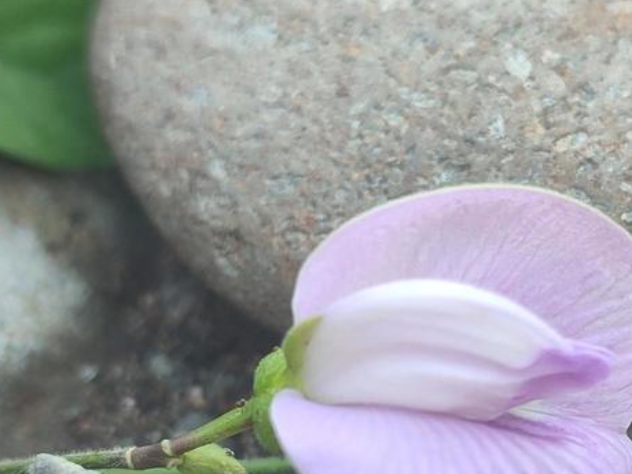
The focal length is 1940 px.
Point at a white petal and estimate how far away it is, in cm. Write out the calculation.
Position in the image: (443, 351)
Edge pixels: (307, 344), (612, 359)
Size in the image = √((612 − 307)² + (359 − 344)²) = 305 px
Physical size ≈ 2.8 cm
Depth = focal length × physical size / size in the image = 1940 × 2.8 / 305 = 17.8 cm
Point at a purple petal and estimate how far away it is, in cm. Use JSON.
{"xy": [511, 267], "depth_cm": 19.0}
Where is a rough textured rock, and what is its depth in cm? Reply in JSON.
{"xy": [459, 3], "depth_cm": 22.6}
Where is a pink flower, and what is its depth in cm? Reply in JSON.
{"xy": [470, 377], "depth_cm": 18.0}
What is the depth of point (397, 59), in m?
0.22
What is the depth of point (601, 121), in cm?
22.0
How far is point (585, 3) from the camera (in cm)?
22.6
